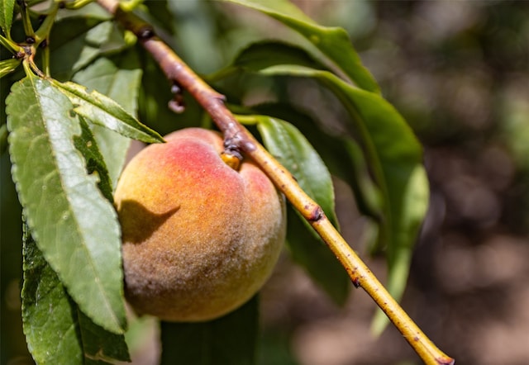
Let me know the depth of the sunlit leaf @ (384, 165).
A. 381 mm
B. 178 mm
A
what is distance of the spot at pixel (114, 303) to the camera
A. 174 mm
B. 261 mm
C. 116 mm
D. 391 mm
B
Between the narrow leaf @ (66, 201) and the sunlit leaf @ (384, 165), what's the distance?
A. 157 mm
B. 301 mm
C. 574 mm
D. 1097 mm
A
How far is the narrow leaf @ (66, 201) from me, looking through this camera?
A. 263 mm
B. 89 mm
C. 153 mm
A
the spot at pixel (387, 159) or the spot at pixel (171, 294) nearer to camera
A. the spot at pixel (387, 159)
B. the spot at pixel (171, 294)
B
Say the depth of the ripe peach @ (195, 229).
A. 37 mm
B. 75 mm
C. 296 mm
D. 149 mm
C
